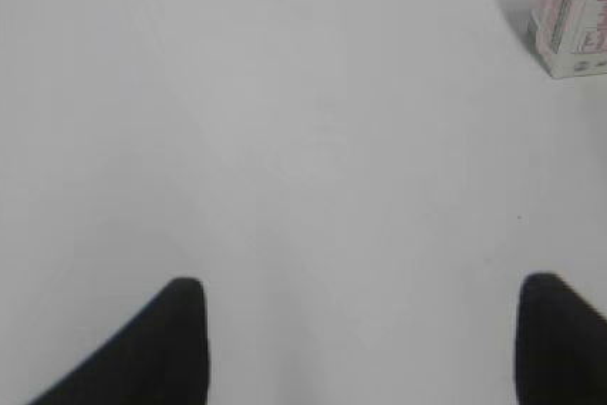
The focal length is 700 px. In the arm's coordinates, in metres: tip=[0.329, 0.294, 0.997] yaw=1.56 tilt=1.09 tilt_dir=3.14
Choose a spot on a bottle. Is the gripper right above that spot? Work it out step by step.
Bottle: at (586, 13)
Going straight down, the gripper lands: below the image
Gap right in the image ~ 0.140 m
Gap up in the image ~ 0.287 m
Image right, in the arm's axes = (cos(yaw), sin(yaw)) = (cos(1.56), sin(1.56)) = (0.011, 1.000)
Image up, in the arm's axes = (-sin(yaw), cos(yaw)) = (-1.000, 0.011)
Move = gap right * image right + gap up * image up = 0.140 * (0.011, 1.000) + 0.287 * (-1.000, 0.011) = (-0.285, 0.143) m
Target = tip + move = (0.329, 0.294) + (-0.285, 0.143) = (0.044, 0.437) m
Distance to move = sqrt((-0.285)**2 + 0.143**2) = 0.319 m
Lined up (within 0.02 m)? 0.319 >= 0.02, so no
